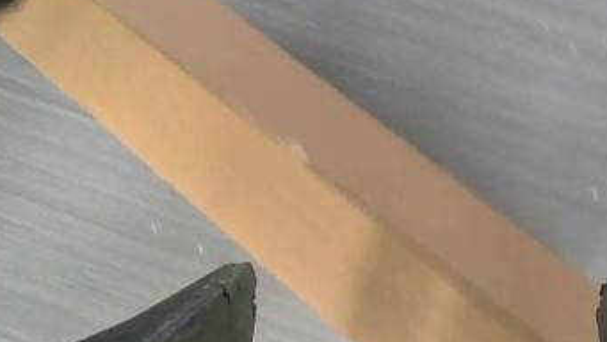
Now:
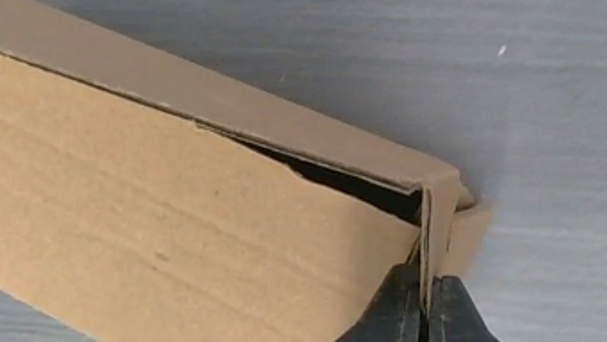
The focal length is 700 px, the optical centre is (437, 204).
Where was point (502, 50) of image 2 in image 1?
[594, 193]
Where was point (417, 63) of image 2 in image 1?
[523, 183]
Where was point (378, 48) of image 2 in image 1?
[495, 163]
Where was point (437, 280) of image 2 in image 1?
on the gripper
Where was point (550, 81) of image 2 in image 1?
out of view
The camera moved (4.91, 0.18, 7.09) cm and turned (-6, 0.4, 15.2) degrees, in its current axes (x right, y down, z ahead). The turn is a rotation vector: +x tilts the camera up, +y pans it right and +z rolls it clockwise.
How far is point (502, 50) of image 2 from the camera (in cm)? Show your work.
Same point in image 1: (594, 193)
Lens distortion: small
With the camera's turn undone = (594, 193) rotated by (6, -0.4, -15.2) degrees = (572, 80)
Parallax in x = 572 - 502 = 70 px
Pixels from centre = 572 - 437 = 135 px
Depth = (focal length * move right - pixels from centre * move ahead) / parallax = (700 * 4.91 - 135 * 7.09) / 70 = (3437 - 957.15) / 70 = 2479.85 / 70 = 35.4 cm
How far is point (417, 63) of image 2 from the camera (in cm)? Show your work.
Same point in image 1: (523, 183)
Lens distortion: small
With the camera's turn undone = (523, 183) rotated by (6, -0.4, -15.2) degrees = (501, 89)
Parallax in x = 501 - 417 = 84 px
Pixels from centre = 501 - 437 = 64 px
Depth = (focal length * move right - pixels from centre * move ahead) / parallax = (700 * 4.91 - 64 * 7.09) / 84 = (3437 - 453.76) / 84 = 2983.24 / 84 = 35.5 cm
